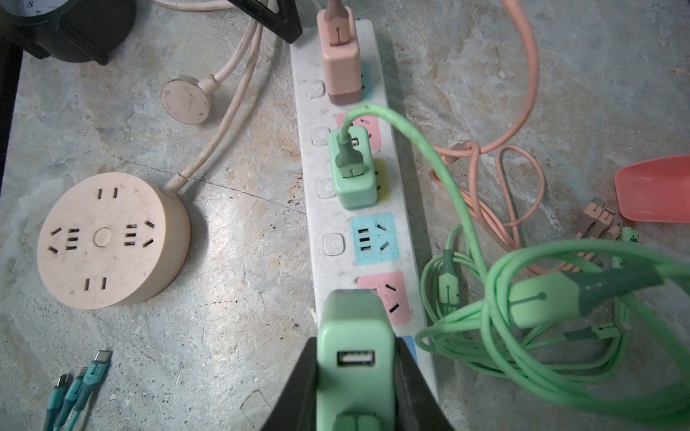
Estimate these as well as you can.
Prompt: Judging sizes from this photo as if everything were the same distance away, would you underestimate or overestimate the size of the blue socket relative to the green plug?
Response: underestimate

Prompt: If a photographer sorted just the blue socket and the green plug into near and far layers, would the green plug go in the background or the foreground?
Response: the foreground

